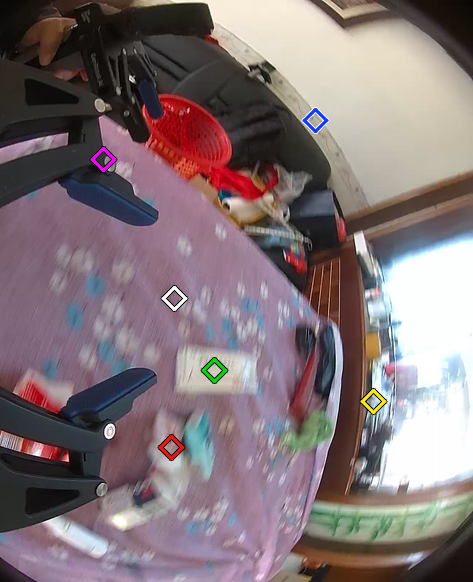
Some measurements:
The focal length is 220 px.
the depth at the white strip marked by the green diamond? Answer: 27.7 centimeters
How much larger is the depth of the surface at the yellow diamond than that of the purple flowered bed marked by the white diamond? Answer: 29.2 centimeters
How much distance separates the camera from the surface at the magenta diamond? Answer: 6.5 centimeters
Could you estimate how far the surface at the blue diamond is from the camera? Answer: 98.2 centimeters
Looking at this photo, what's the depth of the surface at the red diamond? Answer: 19.2 centimeters
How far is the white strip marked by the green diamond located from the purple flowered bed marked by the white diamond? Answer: 10.6 centimeters
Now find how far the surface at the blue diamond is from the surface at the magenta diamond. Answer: 153.3 centimeters
